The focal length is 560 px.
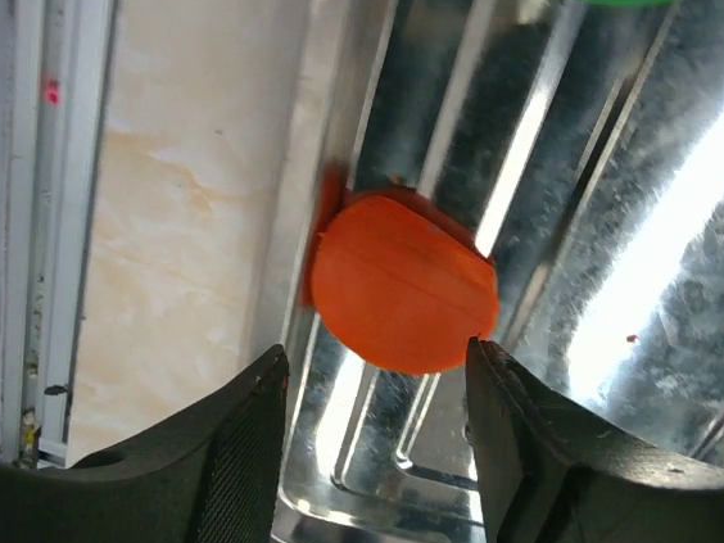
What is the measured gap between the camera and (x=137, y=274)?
20.2 cm

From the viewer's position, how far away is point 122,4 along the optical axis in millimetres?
160

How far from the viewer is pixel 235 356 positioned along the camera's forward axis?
0.213 meters

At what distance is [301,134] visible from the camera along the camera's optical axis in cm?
16.8

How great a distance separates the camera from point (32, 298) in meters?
0.266

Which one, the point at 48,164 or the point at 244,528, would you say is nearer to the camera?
the point at 244,528

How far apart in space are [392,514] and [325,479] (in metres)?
0.035

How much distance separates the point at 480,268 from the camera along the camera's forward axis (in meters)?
0.175

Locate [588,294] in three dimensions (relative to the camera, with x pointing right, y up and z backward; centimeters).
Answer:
(7.5, -0.8, -18.1)

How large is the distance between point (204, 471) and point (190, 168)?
12.6 centimetres

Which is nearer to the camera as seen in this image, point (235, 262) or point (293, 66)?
point (293, 66)

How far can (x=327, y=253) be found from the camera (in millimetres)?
178

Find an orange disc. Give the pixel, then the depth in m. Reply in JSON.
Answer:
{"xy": [403, 285], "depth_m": 0.179}

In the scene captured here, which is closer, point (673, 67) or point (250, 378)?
point (250, 378)

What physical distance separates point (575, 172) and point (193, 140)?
11.7 cm

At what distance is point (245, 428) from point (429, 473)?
0.154 m

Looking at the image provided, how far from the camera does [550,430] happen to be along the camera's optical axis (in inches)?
3.53

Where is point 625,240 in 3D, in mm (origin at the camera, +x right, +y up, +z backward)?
(83, 10, -170)
